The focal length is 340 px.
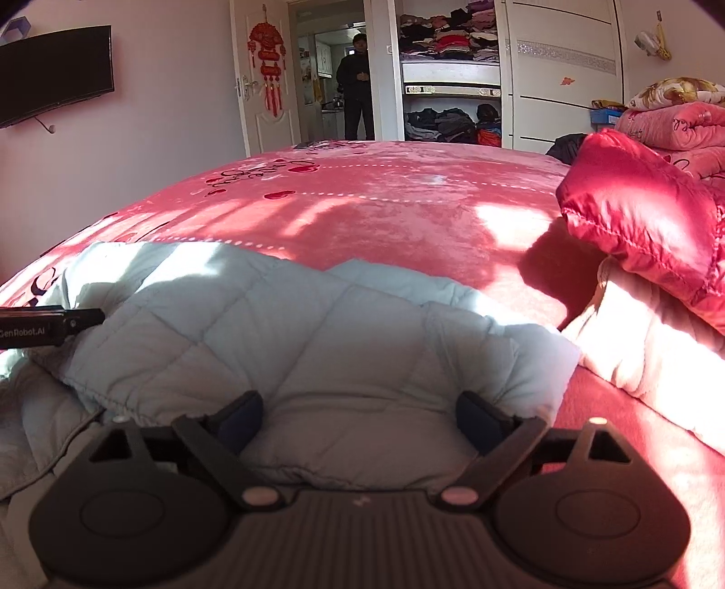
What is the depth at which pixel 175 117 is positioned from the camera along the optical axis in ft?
4.970

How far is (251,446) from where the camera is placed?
0.105 meters

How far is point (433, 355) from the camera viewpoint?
0.417 ft

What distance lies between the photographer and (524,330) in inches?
5.14

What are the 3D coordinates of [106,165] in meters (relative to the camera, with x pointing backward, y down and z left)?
(-1.186, -0.751, 1.255)

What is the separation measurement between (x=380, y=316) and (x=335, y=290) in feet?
0.091

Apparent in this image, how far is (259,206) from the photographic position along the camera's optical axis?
0.453 meters

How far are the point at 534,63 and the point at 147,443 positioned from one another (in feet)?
7.964

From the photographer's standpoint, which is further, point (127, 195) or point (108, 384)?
point (127, 195)

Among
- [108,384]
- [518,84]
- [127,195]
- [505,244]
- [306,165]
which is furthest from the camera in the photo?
[518,84]

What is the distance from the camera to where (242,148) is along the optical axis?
2.158 m

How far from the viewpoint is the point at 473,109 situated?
200.2cm

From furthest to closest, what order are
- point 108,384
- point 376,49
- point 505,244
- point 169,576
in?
point 376,49 > point 505,244 > point 108,384 > point 169,576

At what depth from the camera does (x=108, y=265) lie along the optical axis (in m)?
0.216

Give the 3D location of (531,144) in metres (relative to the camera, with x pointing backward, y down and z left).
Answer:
(-1.784, -1.120, -1.093)

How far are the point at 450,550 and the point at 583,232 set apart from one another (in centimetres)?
14.8

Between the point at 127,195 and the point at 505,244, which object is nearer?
the point at 505,244

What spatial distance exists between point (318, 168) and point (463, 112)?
1.961m

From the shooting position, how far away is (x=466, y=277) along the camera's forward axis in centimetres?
26.1

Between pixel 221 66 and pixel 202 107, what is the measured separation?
37.7cm

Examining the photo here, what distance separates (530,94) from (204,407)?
236.1 centimetres

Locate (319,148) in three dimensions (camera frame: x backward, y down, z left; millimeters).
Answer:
(-1179, -648, 163)

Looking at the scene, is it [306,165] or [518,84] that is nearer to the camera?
[306,165]
